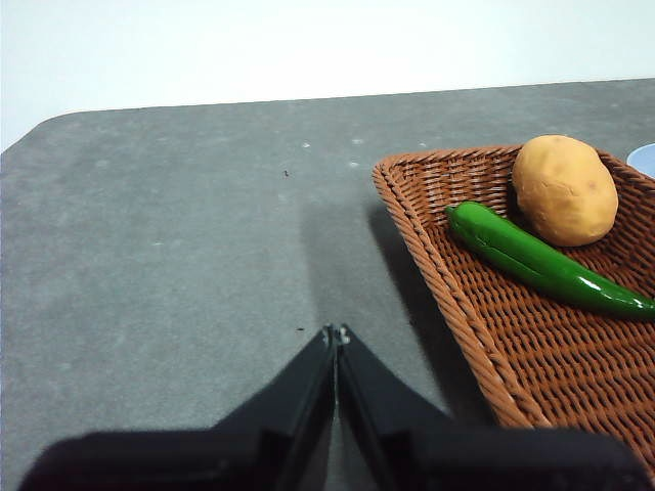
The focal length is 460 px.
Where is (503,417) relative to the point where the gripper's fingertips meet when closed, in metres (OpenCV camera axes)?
(0.063, 0.036, 0.055)

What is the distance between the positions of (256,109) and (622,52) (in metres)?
0.610

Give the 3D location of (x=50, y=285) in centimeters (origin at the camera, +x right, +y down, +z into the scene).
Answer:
(-21.2, 3.0, 34.8)

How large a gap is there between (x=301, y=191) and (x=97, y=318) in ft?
0.738

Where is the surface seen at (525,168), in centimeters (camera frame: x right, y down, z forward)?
(14.6, -6.0, 35.8)

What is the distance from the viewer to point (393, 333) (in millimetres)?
299

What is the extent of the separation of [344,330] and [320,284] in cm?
21.8

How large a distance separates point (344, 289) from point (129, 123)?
1.592ft

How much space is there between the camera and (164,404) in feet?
0.843

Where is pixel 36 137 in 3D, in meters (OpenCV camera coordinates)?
(-0.398, -0.145, 0.622)

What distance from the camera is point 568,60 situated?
0.768 meters

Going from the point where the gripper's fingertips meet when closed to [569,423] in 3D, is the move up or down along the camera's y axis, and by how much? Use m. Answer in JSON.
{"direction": "down", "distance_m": 0.058}

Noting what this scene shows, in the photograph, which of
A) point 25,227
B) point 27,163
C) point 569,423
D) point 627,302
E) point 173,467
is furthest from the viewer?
point 27,163

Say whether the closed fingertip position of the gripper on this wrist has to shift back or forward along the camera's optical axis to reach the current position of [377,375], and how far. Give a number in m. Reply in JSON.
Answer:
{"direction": "back", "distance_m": 0.026}

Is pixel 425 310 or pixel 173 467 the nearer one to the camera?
pixel 173 467

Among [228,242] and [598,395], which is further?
[228,242]

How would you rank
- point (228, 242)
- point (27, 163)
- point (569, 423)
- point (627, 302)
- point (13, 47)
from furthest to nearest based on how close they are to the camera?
point (13, 47), point (27, 163), point (228, 242), point (627, 302), point (569, 423)

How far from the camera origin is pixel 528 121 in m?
0.632

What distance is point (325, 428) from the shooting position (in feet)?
0.368

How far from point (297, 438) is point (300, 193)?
0.402m

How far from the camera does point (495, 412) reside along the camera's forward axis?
0.596 ft

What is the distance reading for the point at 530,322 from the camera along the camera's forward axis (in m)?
0.288

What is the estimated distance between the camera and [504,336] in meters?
0.279

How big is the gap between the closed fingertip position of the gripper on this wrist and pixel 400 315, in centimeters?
19.5

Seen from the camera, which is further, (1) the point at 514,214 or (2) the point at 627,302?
(1) the point at 514,214

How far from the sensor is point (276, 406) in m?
0.086

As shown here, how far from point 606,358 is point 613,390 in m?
0.022
